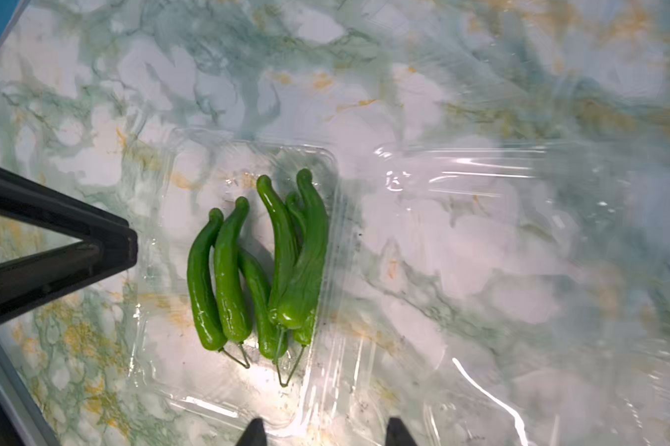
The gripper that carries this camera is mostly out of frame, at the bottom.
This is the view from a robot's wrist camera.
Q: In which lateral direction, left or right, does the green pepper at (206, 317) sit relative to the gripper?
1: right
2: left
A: 2: left
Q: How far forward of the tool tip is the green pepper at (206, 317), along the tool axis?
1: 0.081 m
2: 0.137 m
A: 2: 0.137 m
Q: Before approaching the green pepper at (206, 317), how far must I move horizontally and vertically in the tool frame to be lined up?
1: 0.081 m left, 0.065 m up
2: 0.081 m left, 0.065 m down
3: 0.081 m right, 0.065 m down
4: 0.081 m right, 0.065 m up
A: 2: 0.081 m left, 0.065 m down
